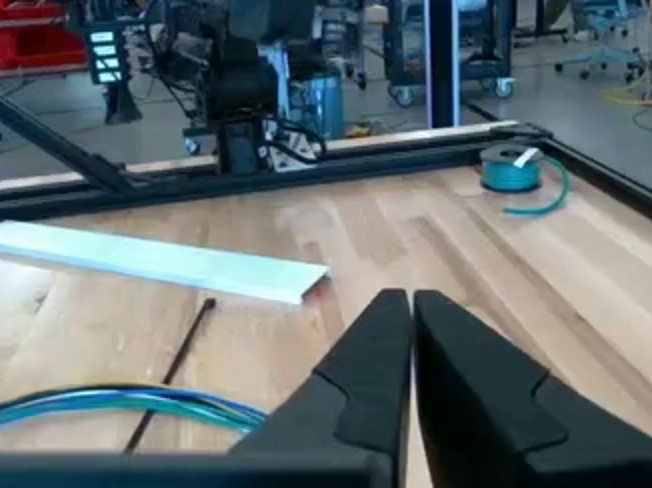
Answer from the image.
What is the remaining forward travel for the fingers to reach the white strip at pixel 277,279 (cm)? Answer: about 37 cm
Give the lateral move that would center the gripper on the white strip at pixel 277,279. Report lengths in cm. Answer: 7 cm to the left
